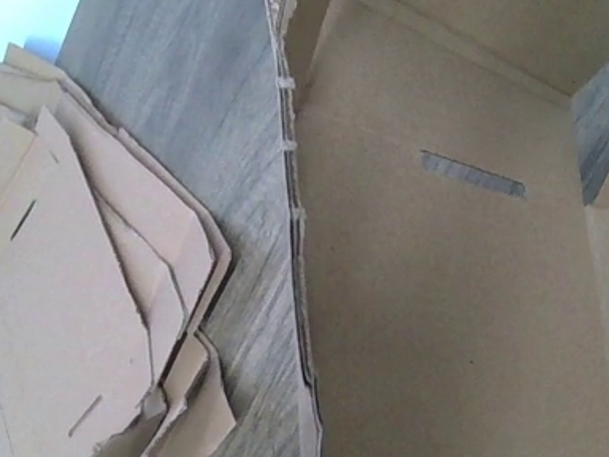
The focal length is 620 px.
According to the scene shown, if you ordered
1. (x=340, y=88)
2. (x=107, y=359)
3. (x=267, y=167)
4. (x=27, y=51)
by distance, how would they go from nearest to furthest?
1. (x=340, y=88)
2. (x=267, y=167)
3. (x=107, y=359)
4. (x=27, y=51)

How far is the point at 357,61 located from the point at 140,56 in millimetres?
380

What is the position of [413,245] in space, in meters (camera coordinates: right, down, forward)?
(0.024, 0.004, 0.138)

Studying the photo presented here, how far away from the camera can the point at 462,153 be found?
15.7 centimetres

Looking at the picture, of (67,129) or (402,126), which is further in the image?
(67,129)

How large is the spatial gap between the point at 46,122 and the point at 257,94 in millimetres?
218

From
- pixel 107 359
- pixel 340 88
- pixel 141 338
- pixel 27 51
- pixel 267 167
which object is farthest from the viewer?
pixel 27 51

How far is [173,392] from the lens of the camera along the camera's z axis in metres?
0.37

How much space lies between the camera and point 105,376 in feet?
1.35

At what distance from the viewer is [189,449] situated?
1.049ft

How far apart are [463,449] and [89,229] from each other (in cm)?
37.4

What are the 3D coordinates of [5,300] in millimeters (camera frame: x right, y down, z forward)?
(-253, 61, 521)

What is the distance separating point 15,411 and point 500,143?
17.77 inches

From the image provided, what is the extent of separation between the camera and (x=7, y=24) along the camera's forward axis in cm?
56.9

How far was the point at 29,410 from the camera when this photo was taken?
46.6cm

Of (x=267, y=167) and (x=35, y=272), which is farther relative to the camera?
(x=35, y=272)

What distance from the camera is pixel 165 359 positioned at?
0.35 meters

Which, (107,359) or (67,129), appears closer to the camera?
(107,359)

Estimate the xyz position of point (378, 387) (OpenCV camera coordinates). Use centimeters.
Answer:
(1.4, 3.1, 11.9)

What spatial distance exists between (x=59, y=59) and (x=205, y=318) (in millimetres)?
327

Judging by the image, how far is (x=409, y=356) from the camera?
0.420 ft

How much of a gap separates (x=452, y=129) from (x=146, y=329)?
0.28m

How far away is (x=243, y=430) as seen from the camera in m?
0.33
